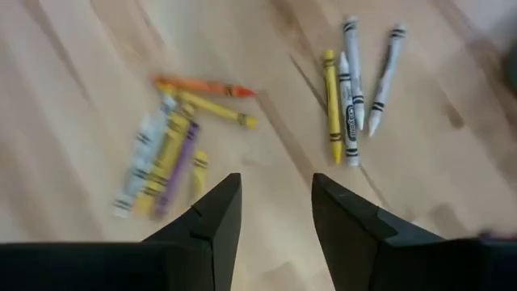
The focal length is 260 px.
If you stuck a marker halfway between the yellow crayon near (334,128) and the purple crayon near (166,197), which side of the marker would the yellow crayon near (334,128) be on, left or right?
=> Right.
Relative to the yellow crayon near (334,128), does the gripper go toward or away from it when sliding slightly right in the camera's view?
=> Toward.
